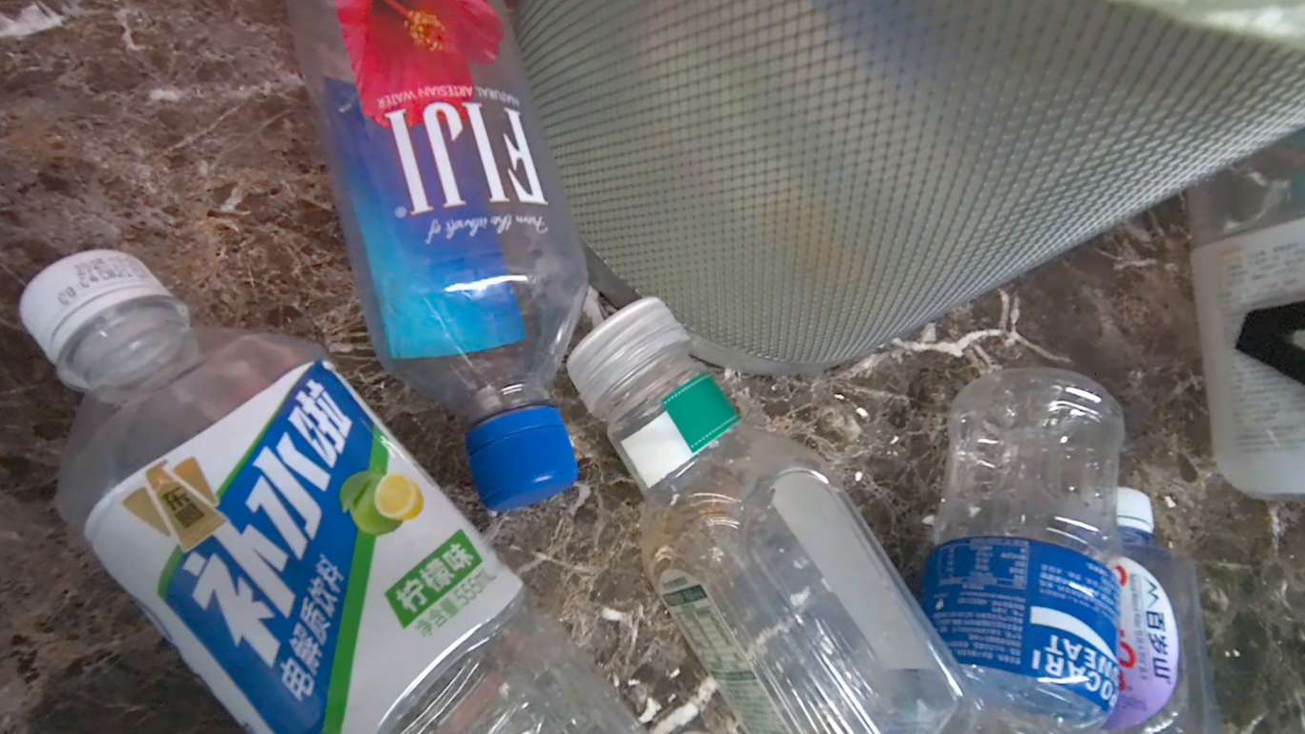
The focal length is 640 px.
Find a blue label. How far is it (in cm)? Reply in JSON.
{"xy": [1022, 606], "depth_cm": 21.8}
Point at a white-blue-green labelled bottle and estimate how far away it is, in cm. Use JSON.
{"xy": [243, 495], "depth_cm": 13.6}
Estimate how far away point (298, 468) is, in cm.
14.1
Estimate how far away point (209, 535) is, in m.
0.132
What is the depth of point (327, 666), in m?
0.132
